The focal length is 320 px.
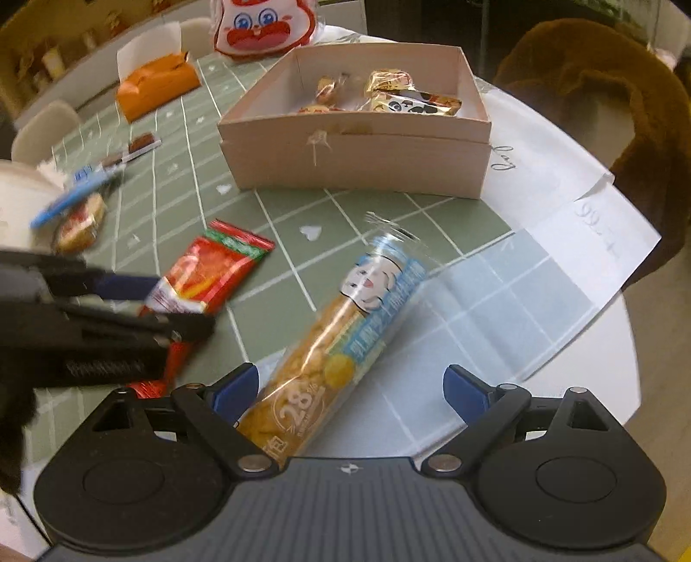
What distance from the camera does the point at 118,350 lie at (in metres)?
0.100

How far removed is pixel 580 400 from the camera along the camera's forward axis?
0.071m

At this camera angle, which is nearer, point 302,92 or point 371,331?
point 371,331

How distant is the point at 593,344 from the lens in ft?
0.526

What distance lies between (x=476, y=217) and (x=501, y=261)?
41 millimetres

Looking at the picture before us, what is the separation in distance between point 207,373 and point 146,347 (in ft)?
0.233

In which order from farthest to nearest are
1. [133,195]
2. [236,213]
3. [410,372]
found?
[133,195] → [236,213] → [410,372]

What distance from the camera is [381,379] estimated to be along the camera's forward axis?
0.168 m

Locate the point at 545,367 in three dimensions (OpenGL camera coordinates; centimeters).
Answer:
(11.4, -4.3, -15.9)

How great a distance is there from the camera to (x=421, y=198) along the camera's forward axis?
0.761ft

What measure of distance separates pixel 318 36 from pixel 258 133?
0.460 m

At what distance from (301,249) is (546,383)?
180mm

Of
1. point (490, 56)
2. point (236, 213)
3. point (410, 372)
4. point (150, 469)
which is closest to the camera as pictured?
point (150, 469)

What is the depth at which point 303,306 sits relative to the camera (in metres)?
0.197

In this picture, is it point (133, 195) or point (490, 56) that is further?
point (490, 56)

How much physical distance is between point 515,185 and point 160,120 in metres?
0.513

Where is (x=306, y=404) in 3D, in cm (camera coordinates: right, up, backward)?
(-1.6, -4.3, -11.8)

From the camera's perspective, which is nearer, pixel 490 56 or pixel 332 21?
pixel 332 21

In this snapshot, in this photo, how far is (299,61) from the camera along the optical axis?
31.3cm

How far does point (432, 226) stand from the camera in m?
0.217

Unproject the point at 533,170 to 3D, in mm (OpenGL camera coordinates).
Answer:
(165, 109, -242)

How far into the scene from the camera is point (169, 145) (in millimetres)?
342

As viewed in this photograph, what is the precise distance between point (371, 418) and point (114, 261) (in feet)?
0.867
